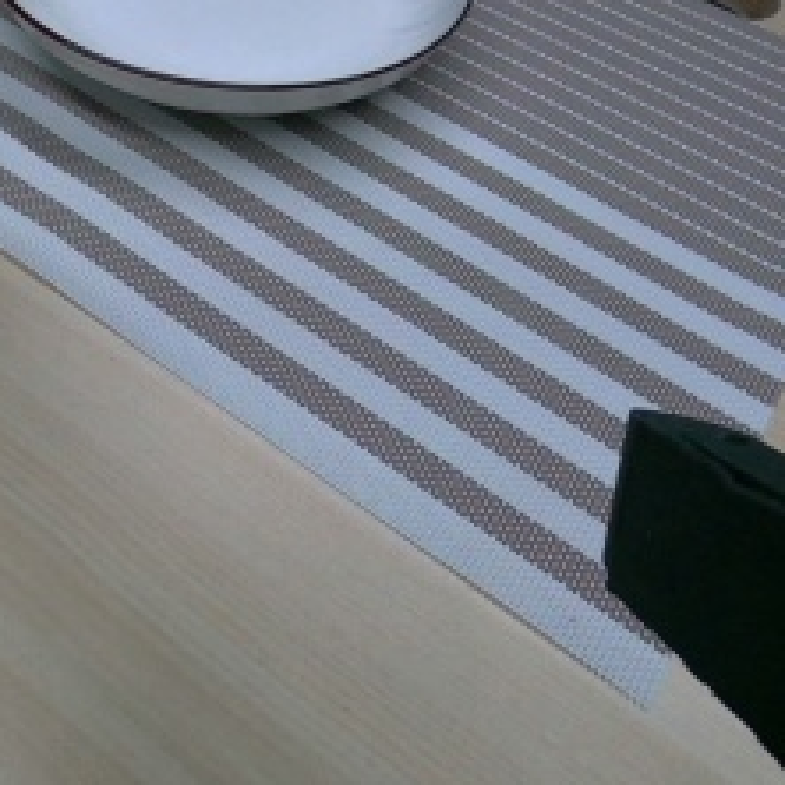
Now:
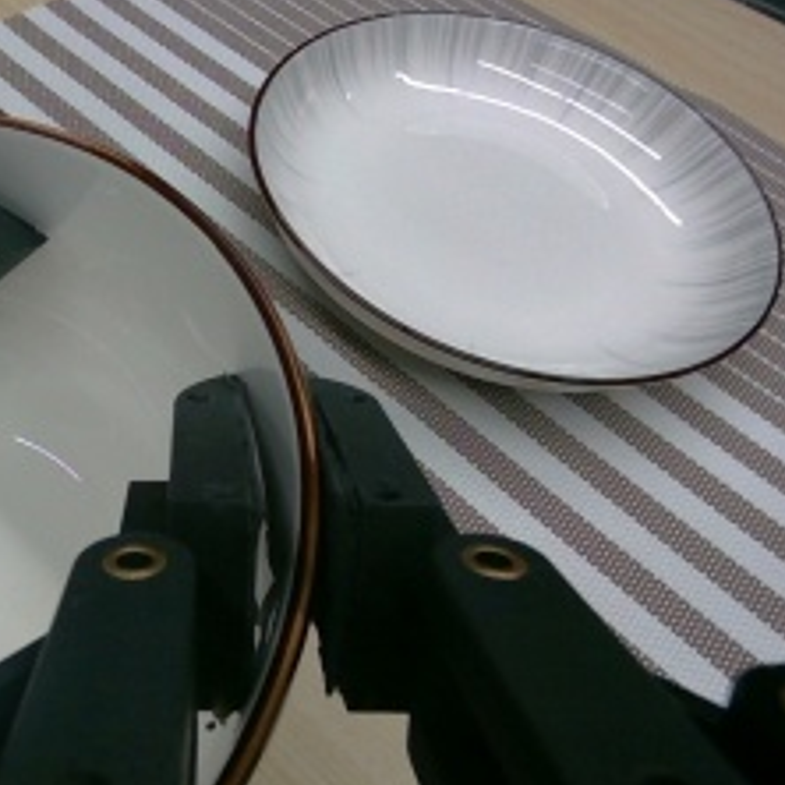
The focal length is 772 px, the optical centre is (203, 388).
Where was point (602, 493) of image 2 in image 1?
[323, 205]
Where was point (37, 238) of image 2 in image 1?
out of view
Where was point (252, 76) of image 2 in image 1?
out of view
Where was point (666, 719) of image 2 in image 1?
on the gripper
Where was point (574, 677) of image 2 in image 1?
on the gripper
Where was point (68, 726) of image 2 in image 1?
on the gripper
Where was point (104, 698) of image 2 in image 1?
on the gripper
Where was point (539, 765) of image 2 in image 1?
on the gripper
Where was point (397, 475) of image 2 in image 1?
on the gripper
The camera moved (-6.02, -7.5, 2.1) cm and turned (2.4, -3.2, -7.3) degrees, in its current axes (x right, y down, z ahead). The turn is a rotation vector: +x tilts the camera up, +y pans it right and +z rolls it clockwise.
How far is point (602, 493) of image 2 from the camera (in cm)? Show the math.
In image 1: (323, 205)
Lens distortion: small
Corrected for the turn = (323, 205) rotated by (-2.4, 3.2, 7.3) degrees = (387, 256)
Parallax in y = 256 - 493 = -237 px
Pixels from centre = 256 - 388 = -132 px
Depth = (focal length * move down - pixels from centre * move ahead) / parallax = (772 * (-7.5) - (-132) * 2.1) / (-237) = (-5790 - (-277.2)) / (-237) = -5512.8 / (-237) = 23.3 cm
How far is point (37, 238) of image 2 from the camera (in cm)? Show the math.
In image 1: out of view, so can't triangulate
Estimated depth ~ 10.8 cm
